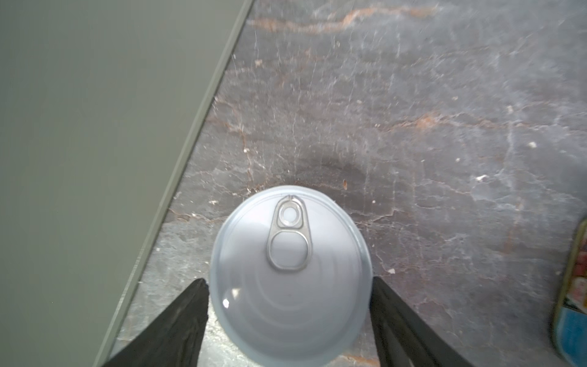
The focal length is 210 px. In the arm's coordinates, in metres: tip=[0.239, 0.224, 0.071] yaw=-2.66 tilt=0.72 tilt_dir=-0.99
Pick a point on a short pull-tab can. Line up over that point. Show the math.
Short pull-tab can: pixel (290, 253)
Going straight down, the gripper lands at: (286, 292)
Gap right in the picture: about 0.002 m
Gap up in the picture: about 0.016 m
Picture right, in the arm's axes = (cos(yaw), sin(yaw)) = (cos(-2.66), sin(-2.66)) = (-0.886, -0.463)
Picture up, in the arm's axes = (-sin(yaw), cos(yaw)) = (0.463, -0.886)
Move = gap right * picture right + gap up * picture up = 0.002 * (-0.886, -0.463) + 0.016 * (0.463, -0.886) = (0.006, -0.015) m
Target = tip + move = (0.239, 0.224) + (0.006, -0.015) = (0.245, 0.209) m
Length of the move = sqrt(0.006^2 + (-0.015)^2) = 0.016 m
Lined up to begin with (within 0.02 m)? 0.016 < 0.02, so yes
